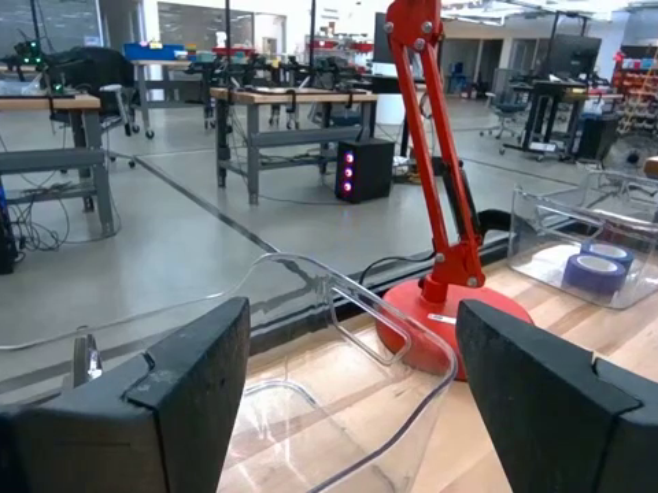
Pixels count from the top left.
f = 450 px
How wide is the blue tape roll seen at (x=595, y=274), for grasping purposes (centimeters)? Round it. Answer: 4cm.
How far off is the blue tape roll seen at (x=595, y=274) from whoever took this picture (centimeters)? Round it. Answer: 52cm.
